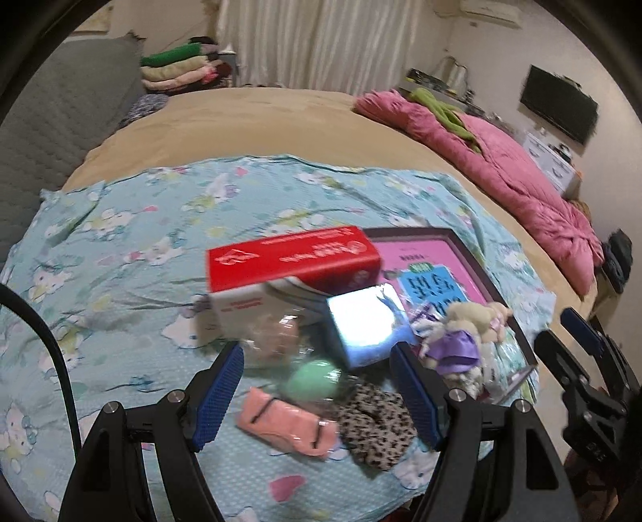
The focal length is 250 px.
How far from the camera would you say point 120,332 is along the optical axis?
226mm

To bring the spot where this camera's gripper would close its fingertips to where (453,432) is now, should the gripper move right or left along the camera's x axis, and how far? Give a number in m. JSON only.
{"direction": "right", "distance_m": 0.041}

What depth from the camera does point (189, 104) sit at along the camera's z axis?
85.6 cm

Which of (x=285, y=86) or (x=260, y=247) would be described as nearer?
(x=260, y=247)

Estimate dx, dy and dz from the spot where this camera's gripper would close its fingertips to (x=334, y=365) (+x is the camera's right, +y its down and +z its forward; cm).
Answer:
(1.5, 4.5, 9.2)

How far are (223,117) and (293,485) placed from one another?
1.027 metres

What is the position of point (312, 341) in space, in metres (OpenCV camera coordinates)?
(-0.007, 0.068, 0.274)

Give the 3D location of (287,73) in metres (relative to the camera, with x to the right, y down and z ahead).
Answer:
(-0.331, -2.168, 1.889)

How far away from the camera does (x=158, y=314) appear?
0.835 ft

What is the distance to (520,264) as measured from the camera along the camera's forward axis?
0.437 metres

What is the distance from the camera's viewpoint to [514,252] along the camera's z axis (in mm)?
461

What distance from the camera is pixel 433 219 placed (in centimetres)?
48.4

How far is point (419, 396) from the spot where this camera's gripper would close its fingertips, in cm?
6.5

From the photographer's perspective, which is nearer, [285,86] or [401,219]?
[401,219]

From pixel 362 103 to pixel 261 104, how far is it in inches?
18.71

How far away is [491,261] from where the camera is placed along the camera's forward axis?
0.424 metres

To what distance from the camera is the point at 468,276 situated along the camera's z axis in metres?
0.381

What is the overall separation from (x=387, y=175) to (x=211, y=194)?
1.377ft

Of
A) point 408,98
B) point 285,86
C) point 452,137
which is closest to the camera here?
point 452,137

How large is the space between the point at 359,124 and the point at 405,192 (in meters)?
0.539

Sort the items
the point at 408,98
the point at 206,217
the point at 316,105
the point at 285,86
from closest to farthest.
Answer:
the point at 206,217 → the point at 408,98 → the point at 316,105 → the point at 285,86

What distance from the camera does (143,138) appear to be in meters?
0.559

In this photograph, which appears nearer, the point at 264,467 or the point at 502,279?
the point at 264,467

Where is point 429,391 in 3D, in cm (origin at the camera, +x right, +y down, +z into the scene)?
(4.0, 4.0, 7.6)

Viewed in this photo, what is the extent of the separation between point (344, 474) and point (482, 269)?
14.73 inches

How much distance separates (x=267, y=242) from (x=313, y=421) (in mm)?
180

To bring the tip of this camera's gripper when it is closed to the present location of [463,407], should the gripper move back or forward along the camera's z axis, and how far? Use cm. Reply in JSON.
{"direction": "back", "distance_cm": 6.5}
